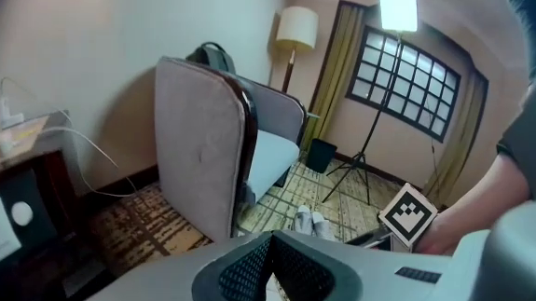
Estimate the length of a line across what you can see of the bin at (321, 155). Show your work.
Actual size ≈ 25.1 cm
Edge pixels: (308, 152), (331, 160)
Size in the image = sqrt((331 - 308)^2 + (160 - 152)^2) = 24 px
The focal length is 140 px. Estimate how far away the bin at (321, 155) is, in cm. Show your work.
Distance from the camera = focal length * actual size / size in the image = 140 * 25.1 / 24 = 146.4 cm
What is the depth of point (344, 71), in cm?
156.9
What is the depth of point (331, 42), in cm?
145.1
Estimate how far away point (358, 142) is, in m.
1.926
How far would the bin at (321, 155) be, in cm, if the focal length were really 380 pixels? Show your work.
Distance from the camera = focal length * actual size / size in the image = 380 * 25.1 / 24 = 397.4 cm
